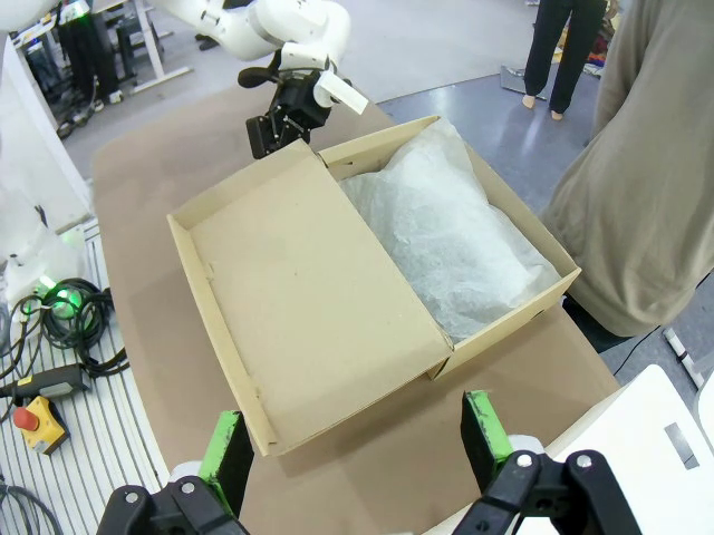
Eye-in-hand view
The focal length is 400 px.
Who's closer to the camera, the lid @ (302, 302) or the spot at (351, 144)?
The lid @ (302, 302)
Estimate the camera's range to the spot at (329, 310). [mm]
450 mm
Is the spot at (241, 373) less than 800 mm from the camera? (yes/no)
Yes
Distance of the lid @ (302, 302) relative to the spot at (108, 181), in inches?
21.4 in
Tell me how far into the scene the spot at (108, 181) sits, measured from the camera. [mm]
694 mm
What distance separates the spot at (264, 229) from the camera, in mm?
512 mm
